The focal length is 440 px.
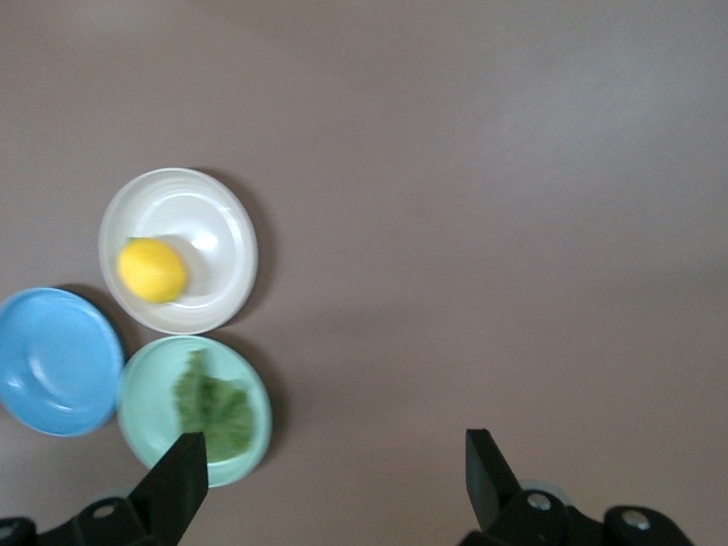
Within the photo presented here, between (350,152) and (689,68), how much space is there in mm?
350

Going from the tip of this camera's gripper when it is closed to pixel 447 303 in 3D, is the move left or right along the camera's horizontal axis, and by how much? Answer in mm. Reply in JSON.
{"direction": "right", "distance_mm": 102}

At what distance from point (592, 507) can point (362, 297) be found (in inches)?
14.10

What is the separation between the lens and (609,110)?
44.7cm

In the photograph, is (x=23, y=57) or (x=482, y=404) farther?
(x=23, y=57)

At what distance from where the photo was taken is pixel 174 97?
1.694 ft

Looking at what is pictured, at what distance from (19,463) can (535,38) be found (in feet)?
2.802

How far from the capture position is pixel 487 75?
1.515ft

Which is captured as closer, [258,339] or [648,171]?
[648,171]

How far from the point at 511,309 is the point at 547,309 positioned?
0.127ft

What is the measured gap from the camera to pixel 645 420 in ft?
1.577

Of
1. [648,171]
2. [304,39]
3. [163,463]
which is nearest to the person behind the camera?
[163,463]

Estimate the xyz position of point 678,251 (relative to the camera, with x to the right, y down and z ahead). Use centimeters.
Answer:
(32.5, -2.4, 45.5)

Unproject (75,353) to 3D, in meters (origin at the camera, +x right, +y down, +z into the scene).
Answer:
(-0.381, 0.103, 0.571)

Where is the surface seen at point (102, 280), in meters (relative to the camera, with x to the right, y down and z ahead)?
(-0.339, 0.007, 0.562)

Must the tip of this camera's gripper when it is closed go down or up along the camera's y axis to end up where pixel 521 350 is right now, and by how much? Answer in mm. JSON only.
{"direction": "down", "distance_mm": 26}

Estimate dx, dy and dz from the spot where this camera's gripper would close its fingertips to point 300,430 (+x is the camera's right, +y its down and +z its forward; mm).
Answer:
(-71, 134, 381)

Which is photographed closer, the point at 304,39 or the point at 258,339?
the point at 304,39

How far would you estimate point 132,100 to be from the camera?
1.722ft

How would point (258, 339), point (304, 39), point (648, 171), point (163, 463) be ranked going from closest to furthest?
1. point (163, 463)
2. point (648, 171)
3. point (304, 39)
4. point (258, 339)

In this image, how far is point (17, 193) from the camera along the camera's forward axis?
0.566 metres

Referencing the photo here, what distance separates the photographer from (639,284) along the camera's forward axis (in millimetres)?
465

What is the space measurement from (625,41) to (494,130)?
0.150 m

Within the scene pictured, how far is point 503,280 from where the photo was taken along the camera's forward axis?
1.595ft

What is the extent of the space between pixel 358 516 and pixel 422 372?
0.206 m

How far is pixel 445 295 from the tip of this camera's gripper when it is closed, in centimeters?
35.0

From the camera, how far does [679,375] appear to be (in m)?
0.470
